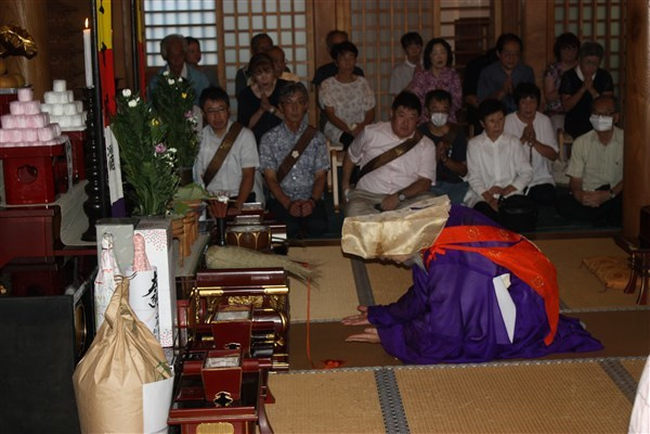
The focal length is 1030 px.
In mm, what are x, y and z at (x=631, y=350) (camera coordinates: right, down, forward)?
(1172, 512, 3938)

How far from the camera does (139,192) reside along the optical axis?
3594 millimetres

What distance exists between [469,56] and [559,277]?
227 inches

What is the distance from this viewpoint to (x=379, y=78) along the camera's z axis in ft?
31.6

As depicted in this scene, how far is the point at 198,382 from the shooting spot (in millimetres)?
2848

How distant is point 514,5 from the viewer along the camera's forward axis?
9352mm

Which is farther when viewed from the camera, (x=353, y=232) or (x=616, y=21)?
(x=616, y=21)

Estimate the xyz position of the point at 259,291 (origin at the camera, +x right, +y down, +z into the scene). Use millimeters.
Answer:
(-242, 274, 3789)

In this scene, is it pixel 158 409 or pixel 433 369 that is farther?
pixel 433 369

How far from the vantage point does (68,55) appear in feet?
28.4

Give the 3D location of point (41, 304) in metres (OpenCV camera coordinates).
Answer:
(-0.79, 0.24, 2.86)

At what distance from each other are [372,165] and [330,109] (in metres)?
1.68

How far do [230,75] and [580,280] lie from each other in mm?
5253

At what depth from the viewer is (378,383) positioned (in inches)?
144

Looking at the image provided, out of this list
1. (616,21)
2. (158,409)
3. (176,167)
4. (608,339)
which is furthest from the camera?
(616,21)

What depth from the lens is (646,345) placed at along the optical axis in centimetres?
399

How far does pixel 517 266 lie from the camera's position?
13.0 ft

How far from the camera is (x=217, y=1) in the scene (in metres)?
9.37

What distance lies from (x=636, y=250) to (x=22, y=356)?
2.91 metres

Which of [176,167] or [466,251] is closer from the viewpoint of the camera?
[466,251]

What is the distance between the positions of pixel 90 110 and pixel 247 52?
585 centimetres

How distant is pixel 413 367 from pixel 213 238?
1133 millimetres

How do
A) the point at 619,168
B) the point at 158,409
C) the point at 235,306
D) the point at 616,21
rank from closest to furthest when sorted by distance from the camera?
the point at 158,409, the point at 235,306, the point at 619,168, the point at 616,21
